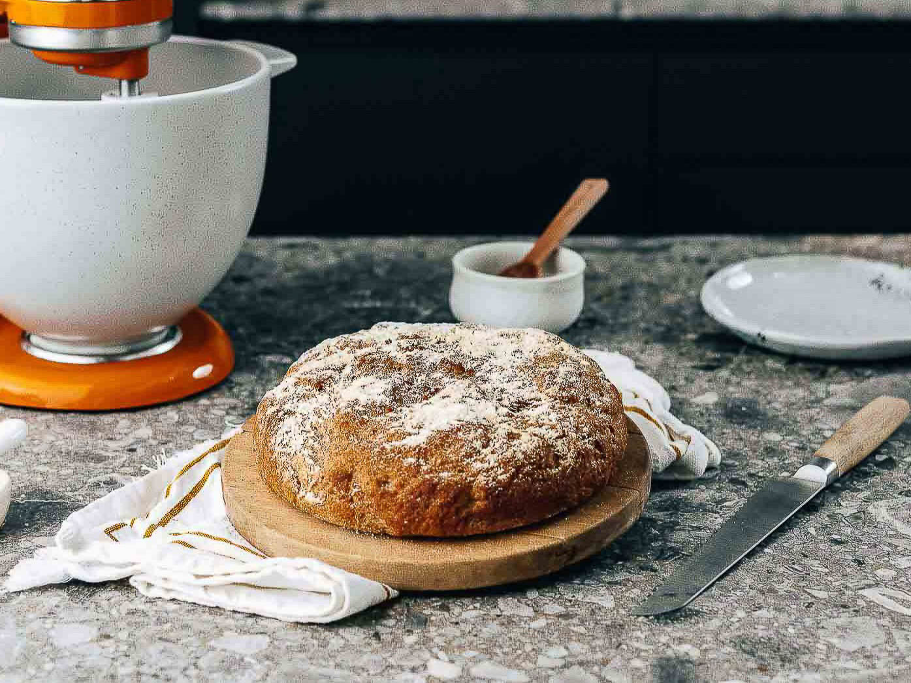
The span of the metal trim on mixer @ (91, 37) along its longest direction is 0.11 m.
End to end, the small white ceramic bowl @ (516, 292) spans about 0.10 m.
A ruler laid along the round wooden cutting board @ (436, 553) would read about 0.23 m.
